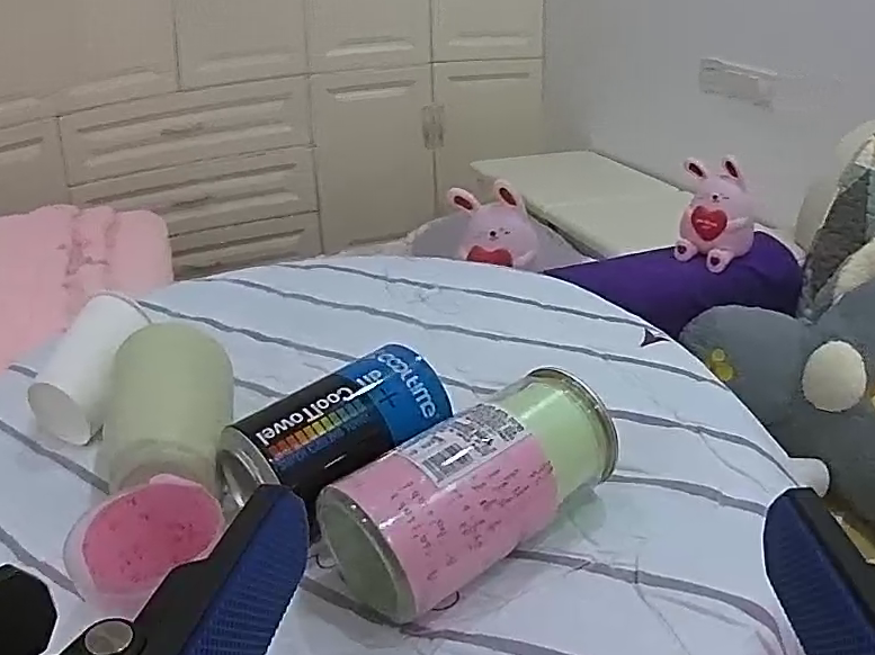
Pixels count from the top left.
To group a napkin with the cup, which side of the photo, right or left, should it be placed on?
Answer:
left
Say the cup is blown leftward. Does it drift toward the edge or the middle of the image?
Answer:
the edge
